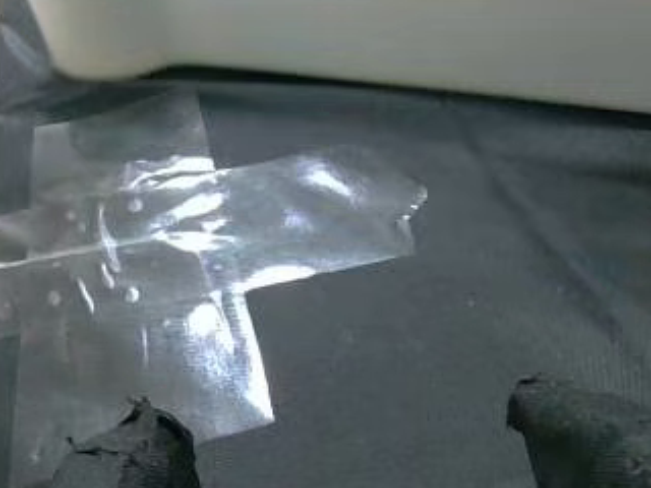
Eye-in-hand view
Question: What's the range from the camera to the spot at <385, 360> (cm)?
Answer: 19.9 cm.

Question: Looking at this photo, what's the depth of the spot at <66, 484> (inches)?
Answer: 3.1 in.

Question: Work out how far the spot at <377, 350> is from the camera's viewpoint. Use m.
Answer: 0.202 m.

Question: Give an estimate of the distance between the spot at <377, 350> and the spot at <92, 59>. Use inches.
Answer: 6.9 in.

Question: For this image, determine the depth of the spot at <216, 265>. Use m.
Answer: 0.234 m.

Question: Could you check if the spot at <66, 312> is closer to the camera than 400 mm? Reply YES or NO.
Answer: YES.

